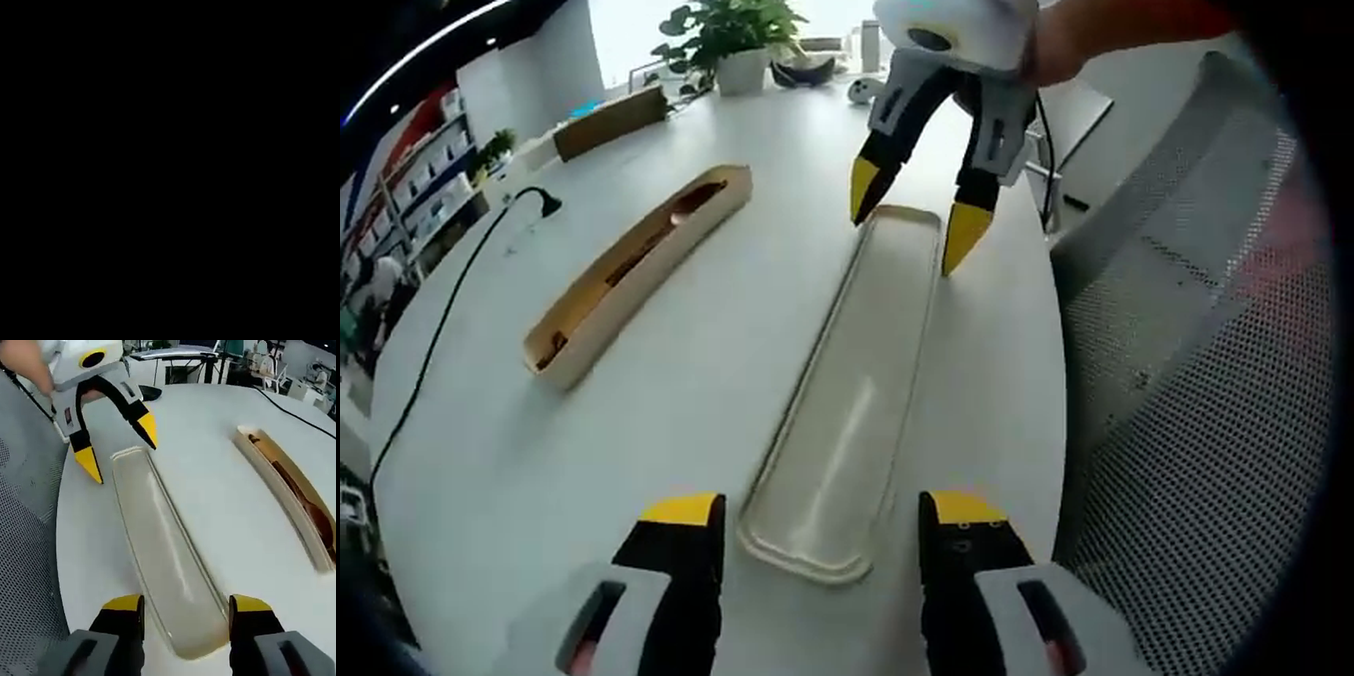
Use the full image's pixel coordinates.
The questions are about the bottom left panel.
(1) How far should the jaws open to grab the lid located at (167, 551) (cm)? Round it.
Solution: Approximately 5 centimeters.
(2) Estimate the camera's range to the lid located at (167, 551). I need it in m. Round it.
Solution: Approximately 0.14 meters.
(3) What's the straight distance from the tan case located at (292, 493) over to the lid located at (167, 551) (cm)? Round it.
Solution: Approximately 15 centimeters.
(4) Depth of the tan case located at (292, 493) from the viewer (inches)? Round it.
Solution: Approximately 6 inches.
